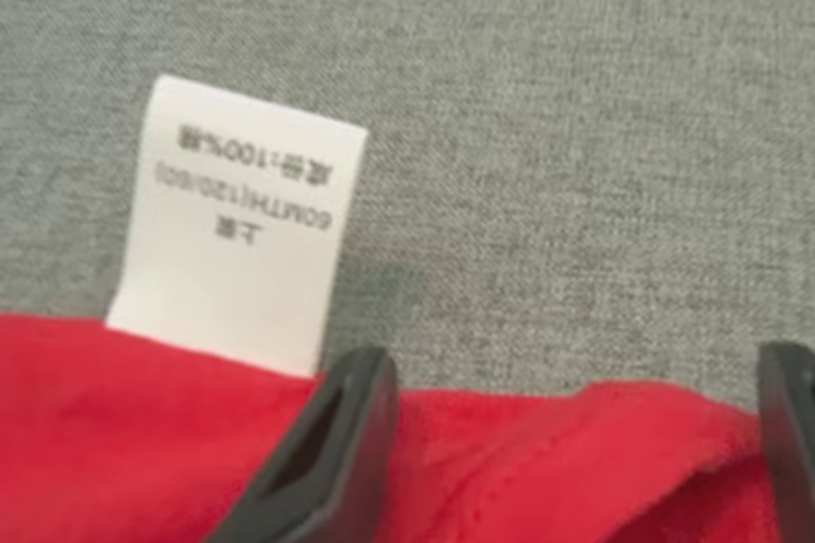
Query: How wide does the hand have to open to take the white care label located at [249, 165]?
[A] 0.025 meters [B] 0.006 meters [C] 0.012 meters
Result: [A] 0.025 meters
